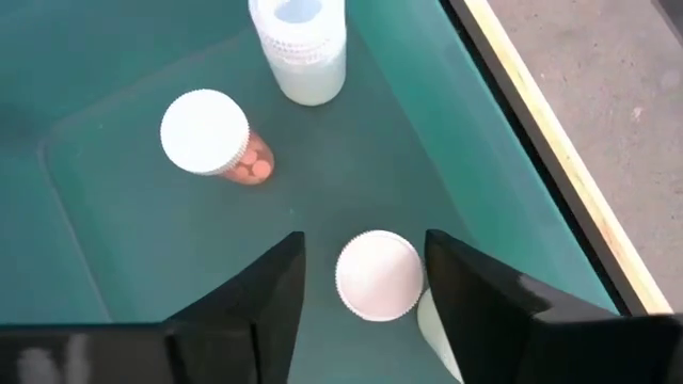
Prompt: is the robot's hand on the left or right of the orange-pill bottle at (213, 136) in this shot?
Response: right

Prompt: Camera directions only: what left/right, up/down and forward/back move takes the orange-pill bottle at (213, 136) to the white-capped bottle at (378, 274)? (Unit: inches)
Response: right: 2 inches, down: 2 inches and back: 0 inches

